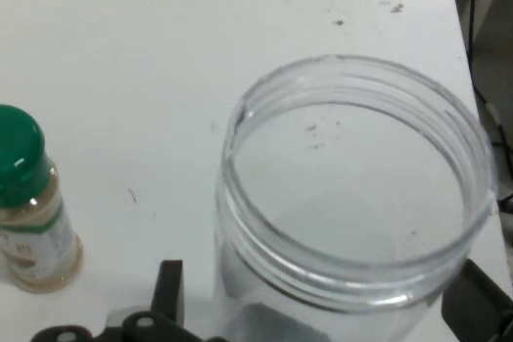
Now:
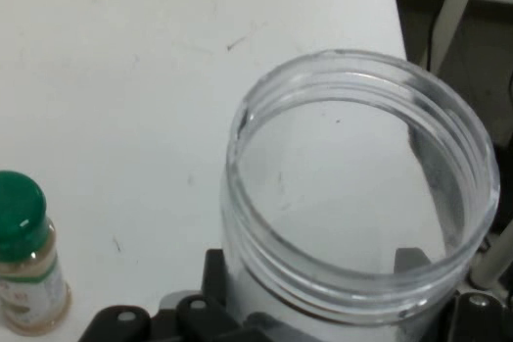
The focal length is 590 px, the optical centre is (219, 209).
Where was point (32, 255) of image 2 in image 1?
[32, 201]
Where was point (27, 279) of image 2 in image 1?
[29, 229]
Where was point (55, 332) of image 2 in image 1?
[65, 289]
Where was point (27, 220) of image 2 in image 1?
[23, 160]
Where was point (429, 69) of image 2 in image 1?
[472, 19]
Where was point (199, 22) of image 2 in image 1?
out of view
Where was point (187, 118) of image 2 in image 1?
[209, 59]
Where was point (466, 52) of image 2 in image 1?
[511, 3]
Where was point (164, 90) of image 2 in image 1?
[185, 30]
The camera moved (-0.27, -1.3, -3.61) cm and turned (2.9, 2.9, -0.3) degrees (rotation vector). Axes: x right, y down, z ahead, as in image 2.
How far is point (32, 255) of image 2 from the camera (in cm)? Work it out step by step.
Same point in image 1: (32, 201)
Lens distortion: small
With the camera's turn undone = (32, 201) rotated by (-2.9, -2.9, 0.3) degrees = (-2, 230)
Disparity in x = -2 - 32 = -34 px
Pixels from centre = -2 - 219 = -221 px
Depth = (focal length * move right - pixels from centre * move ahead) / disparity = (590 * (-0.27) - (-221) * (-3.61)) / (-34) = (-159.3 - 797.81) / (-34) = -957.11 / (-34) = 28.2 cm
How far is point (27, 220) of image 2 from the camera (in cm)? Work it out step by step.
Same point in image 1: (23, 160)
Lens distortion: small
With the camera's turn undone = (23, 160) rotated by (-2.9, -2.9, 0.3) degrees = (-10, 188)
Disparity in x = -10 - 27 = -37 px
Pixels from centre = -10 - 219 = -229 px
Depth = (focal length * move right - pixels from centre * move ahead) / disparity = (590 * (-0.27) - (-229) * (-3.61)) / (-37) = (-159.3 - 826.69) / (-37) = -985.99 / (-37) = 26.6 cm
